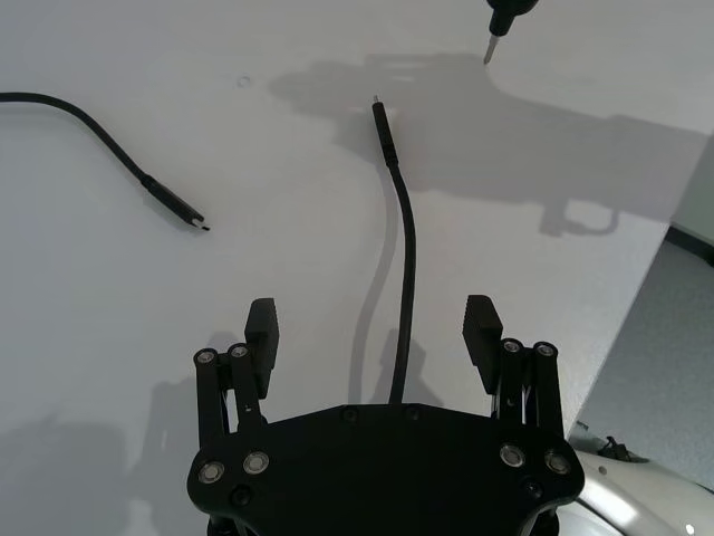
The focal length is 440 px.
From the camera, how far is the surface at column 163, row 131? 229 millimeters
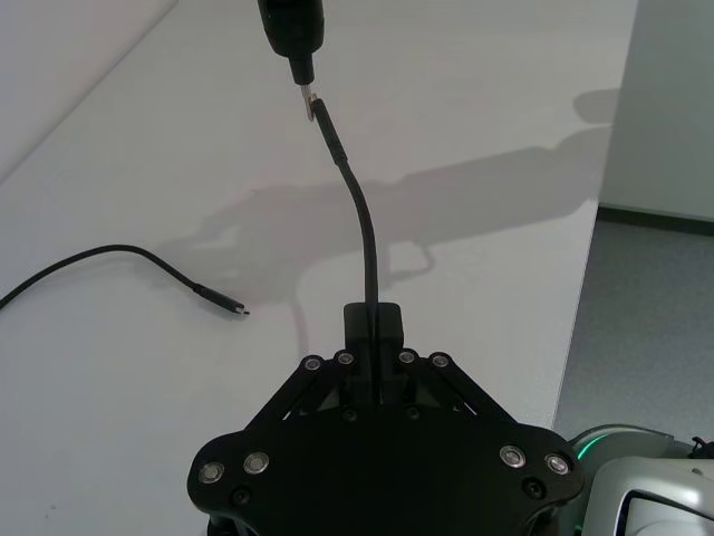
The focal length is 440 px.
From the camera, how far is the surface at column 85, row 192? 351 millimeters
